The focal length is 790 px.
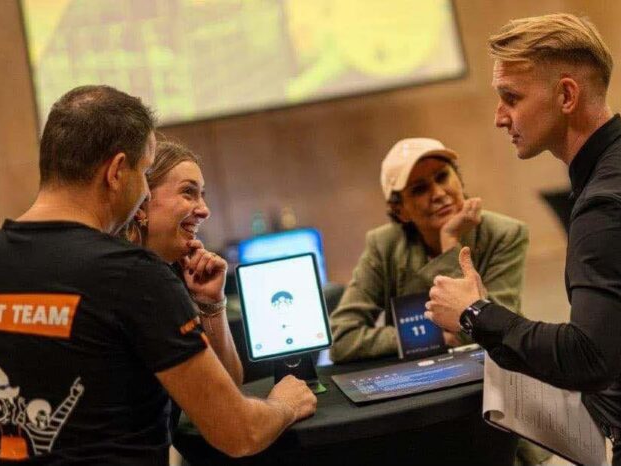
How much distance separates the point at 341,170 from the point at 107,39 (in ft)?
6.91

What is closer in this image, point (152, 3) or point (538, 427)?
point (538, 427)

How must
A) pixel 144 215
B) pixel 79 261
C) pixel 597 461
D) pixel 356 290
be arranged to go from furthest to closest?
pixel 356 290 → pixel 144 215 → pixel 597 461 → pixel 79 261

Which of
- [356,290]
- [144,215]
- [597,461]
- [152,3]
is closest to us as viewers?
[597,461]

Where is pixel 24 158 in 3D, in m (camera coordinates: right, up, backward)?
(-2.30, 0.60, -6.35)

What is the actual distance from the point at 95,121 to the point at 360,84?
5.02 metres

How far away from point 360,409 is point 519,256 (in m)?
0.88

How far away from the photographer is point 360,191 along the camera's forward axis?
6.58m

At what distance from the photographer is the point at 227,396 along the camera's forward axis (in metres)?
1.31

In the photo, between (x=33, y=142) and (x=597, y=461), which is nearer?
(x=597, y=461)

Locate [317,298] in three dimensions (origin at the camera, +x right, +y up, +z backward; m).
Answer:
(0.02, -0.15, -1.83)

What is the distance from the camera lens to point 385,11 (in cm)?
616

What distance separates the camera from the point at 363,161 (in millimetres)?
6564

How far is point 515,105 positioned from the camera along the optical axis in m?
1.47

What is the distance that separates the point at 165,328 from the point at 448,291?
0.53 meters

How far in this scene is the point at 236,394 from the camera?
1328 mm

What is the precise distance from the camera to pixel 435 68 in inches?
249

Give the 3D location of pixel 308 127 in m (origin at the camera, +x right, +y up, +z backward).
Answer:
(-0.02, 0.86, -6.47)

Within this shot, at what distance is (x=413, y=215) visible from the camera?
2369 millimetres

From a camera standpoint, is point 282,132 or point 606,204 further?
point 282,132

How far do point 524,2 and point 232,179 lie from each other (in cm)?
284

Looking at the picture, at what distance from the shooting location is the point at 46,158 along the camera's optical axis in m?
1.38

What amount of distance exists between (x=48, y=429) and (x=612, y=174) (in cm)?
101
